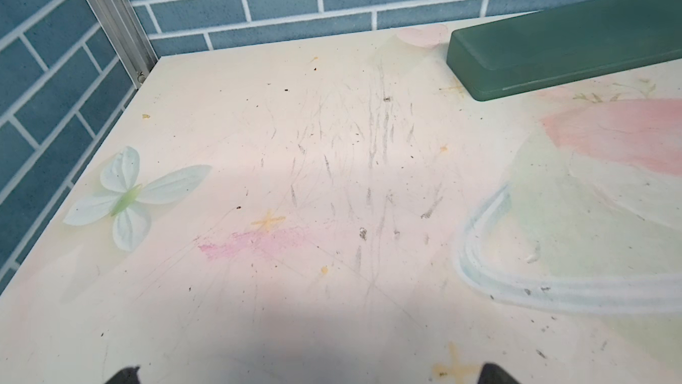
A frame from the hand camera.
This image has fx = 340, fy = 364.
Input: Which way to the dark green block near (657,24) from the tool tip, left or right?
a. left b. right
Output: b
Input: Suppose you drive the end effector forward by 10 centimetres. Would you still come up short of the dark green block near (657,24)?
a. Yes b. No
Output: a
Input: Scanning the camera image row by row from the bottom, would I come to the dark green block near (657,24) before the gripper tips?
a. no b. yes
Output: a
